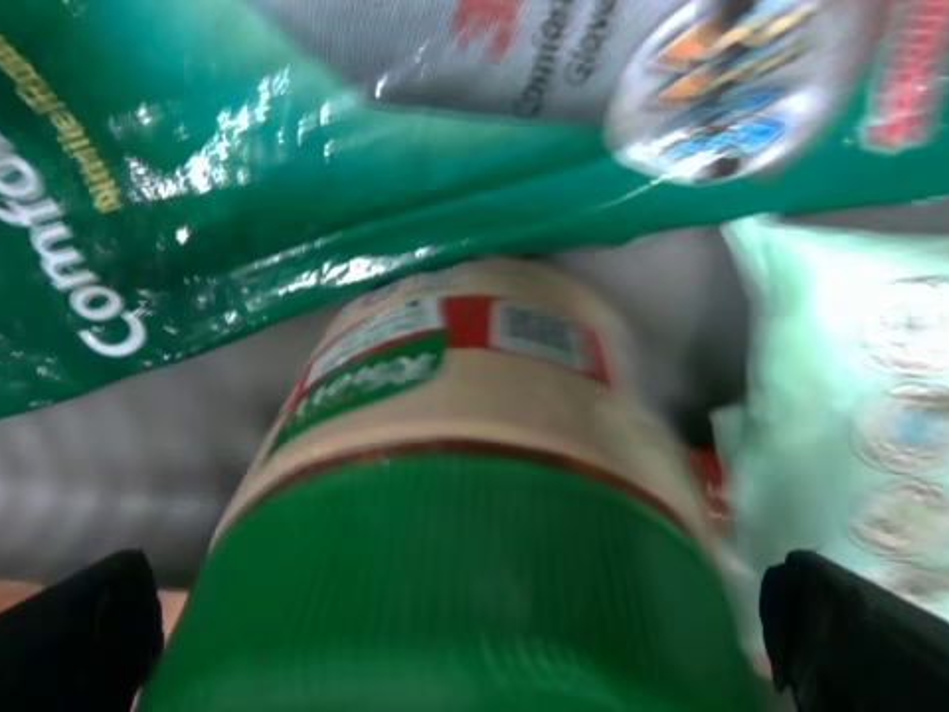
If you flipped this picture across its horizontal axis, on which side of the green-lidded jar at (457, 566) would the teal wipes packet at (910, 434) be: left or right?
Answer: Right.
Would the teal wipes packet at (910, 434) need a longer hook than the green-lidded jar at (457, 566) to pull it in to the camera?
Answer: Yes.
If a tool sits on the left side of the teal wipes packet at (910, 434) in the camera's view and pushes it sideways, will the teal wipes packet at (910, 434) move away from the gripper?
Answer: Yes.
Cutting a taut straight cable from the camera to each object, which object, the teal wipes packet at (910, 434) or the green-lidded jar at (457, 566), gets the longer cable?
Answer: The teal wipes packet.
